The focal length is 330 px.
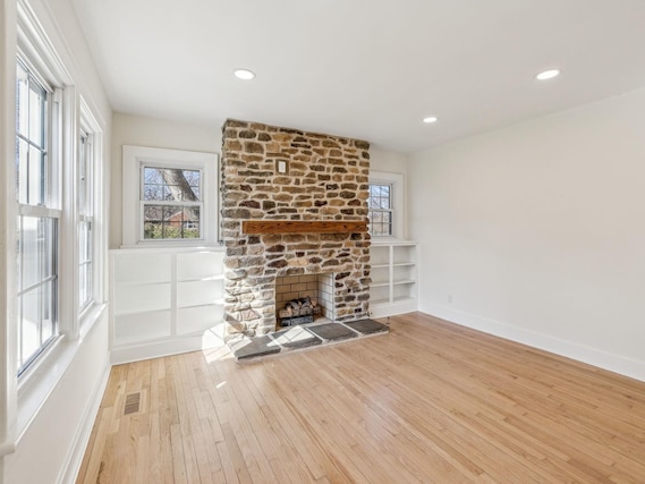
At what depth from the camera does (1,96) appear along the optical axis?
107 centimetres

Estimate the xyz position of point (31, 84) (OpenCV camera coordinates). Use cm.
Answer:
(-142, -77, 169)

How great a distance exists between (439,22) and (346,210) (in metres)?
2.75

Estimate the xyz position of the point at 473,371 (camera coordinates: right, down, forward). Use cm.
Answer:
(144, 123, 308)

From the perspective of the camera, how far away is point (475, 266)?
14.2ft

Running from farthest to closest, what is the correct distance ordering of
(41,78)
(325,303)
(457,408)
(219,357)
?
(325,303) → (219,357) → (457,408) → (41,78)

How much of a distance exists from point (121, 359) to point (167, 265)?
1.03 m

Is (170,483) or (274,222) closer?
(170,483)

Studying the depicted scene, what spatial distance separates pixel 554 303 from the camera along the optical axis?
11.3ft

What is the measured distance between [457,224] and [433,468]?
338 cm

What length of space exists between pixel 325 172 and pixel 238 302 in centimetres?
197

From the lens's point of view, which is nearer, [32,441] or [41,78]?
[32,441]

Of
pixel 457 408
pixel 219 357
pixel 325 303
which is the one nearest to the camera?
pixel 457 408

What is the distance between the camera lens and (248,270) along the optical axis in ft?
12.9

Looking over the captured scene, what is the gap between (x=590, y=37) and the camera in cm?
205

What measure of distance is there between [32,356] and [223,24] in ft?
6.78

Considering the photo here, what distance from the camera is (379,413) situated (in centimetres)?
242

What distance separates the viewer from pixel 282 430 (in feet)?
7.39

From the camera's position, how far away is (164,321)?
3806mm

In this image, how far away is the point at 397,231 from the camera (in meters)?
5.46

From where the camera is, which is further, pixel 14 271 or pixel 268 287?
pixel 268 287

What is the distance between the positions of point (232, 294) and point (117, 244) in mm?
1319

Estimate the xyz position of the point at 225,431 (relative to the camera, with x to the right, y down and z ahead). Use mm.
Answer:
(-652, 1276, 2262)
